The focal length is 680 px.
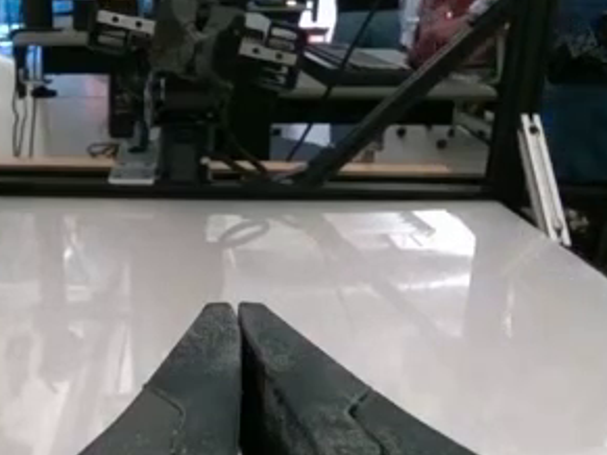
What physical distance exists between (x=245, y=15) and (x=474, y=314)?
304mm

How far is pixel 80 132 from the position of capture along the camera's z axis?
1192 millimetres

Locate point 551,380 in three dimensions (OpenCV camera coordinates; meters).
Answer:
(0.152, 0.097, 0.461)

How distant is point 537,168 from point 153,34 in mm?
460

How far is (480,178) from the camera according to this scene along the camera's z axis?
87.9 cm

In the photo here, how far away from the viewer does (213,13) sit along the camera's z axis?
0.547 meters

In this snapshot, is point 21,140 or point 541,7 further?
point 21,140

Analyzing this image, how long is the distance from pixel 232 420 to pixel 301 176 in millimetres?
752

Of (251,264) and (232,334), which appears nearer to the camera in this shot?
(232,334)

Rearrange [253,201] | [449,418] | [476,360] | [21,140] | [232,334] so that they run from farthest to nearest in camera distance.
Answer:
[21,140] > [253,201] > [476,360] > [449,418] > [232,334]

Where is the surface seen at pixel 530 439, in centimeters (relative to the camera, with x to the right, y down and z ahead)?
(12.0, 11.5, 39.5)

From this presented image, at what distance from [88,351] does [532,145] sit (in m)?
0.572

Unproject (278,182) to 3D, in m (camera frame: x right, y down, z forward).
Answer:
(-0.033, -0.053, 0.804)

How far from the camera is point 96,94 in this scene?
1.184 m

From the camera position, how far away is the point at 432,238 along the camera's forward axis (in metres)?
0.708

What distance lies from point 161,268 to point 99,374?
0.189 m

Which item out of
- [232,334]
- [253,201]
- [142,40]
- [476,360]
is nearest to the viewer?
[232,334]

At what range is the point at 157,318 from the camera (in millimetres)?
479

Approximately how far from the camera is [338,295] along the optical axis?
0.561 meters

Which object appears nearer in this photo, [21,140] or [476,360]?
[476,360]

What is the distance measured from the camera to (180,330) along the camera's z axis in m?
0.471

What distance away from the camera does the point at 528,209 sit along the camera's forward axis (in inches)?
32.56

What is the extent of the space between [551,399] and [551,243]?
12.06 inches
